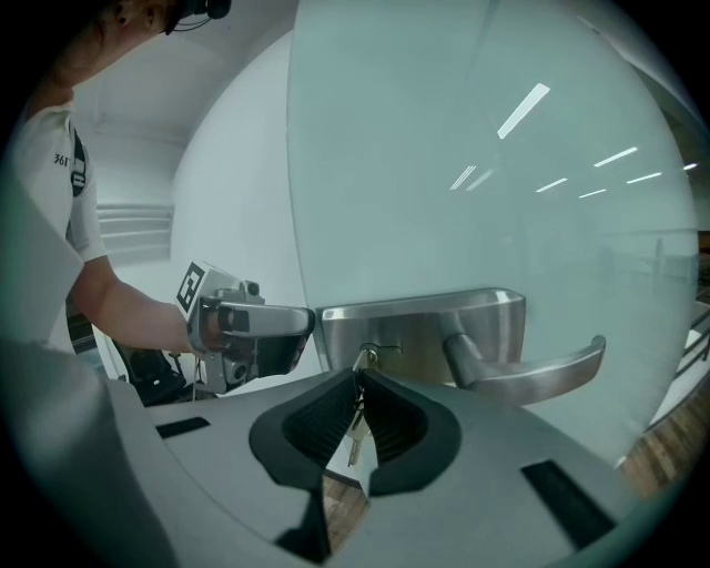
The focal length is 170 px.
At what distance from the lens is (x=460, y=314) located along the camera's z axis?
4.17 inches

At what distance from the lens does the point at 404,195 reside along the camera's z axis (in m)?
0.12

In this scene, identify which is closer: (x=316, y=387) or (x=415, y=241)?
(x=316, y=387)

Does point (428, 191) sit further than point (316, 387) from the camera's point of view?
Yes

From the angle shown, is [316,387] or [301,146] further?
[301,146]

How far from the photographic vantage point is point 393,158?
11.5 centimetres

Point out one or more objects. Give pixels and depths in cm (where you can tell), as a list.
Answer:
- small silver key (353, 434)
- brushed steel lock plate (427, 323): 11.4 cm

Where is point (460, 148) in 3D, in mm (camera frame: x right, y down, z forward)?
(82, -109, 98)

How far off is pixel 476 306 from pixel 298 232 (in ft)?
0.52

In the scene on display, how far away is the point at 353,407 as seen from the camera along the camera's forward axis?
100mm

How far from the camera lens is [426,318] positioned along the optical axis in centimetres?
11.4

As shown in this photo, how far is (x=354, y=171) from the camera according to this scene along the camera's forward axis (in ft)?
0.41

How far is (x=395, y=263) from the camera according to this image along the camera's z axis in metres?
0.13

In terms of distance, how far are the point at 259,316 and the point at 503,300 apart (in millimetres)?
200

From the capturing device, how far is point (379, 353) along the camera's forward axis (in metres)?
0.13

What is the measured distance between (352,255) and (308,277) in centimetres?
4.5

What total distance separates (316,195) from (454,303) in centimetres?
14.3

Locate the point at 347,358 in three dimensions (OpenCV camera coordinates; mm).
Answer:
(-9, 64, 138)
